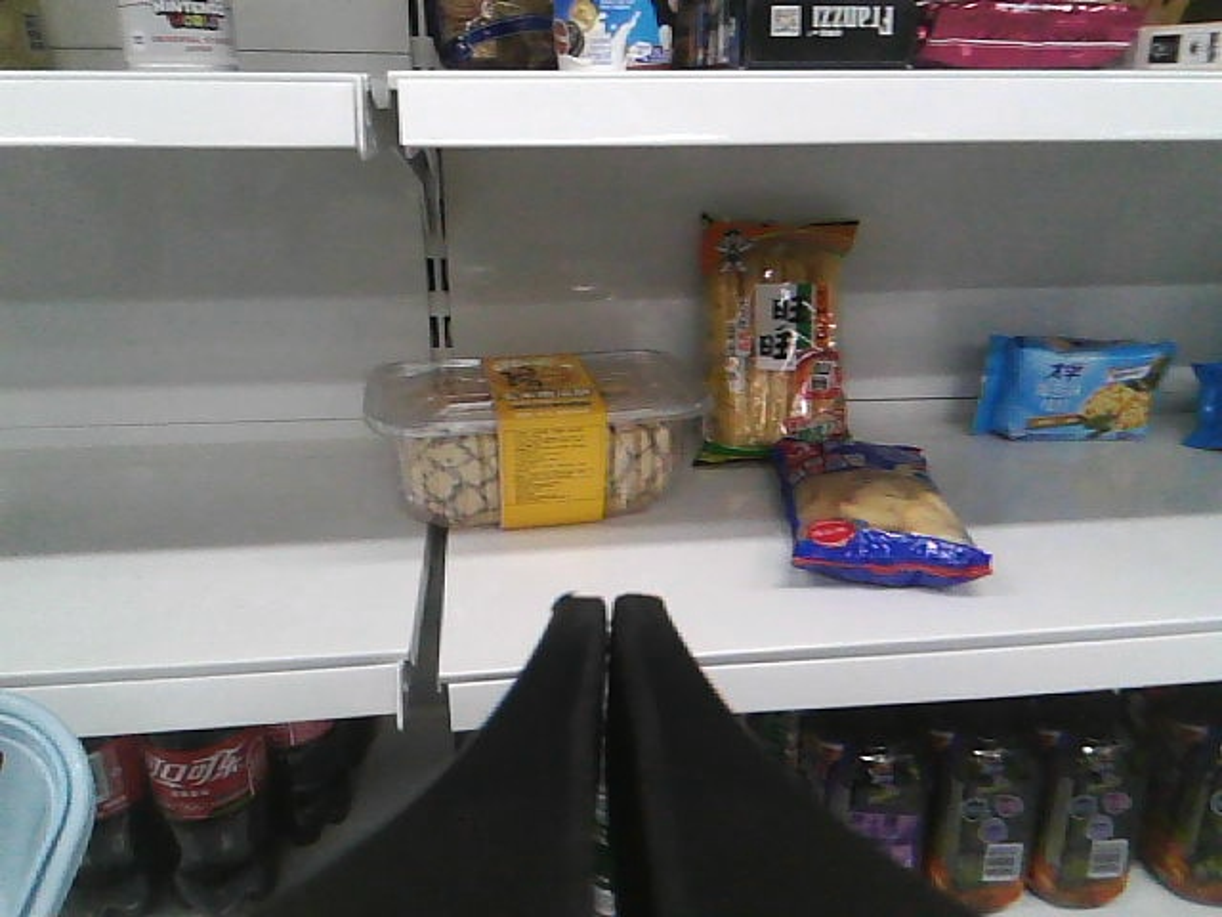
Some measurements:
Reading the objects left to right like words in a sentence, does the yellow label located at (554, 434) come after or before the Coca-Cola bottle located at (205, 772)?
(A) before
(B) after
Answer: (B) after
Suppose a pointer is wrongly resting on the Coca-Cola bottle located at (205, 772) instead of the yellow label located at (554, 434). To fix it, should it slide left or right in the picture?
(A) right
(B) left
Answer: (A) right
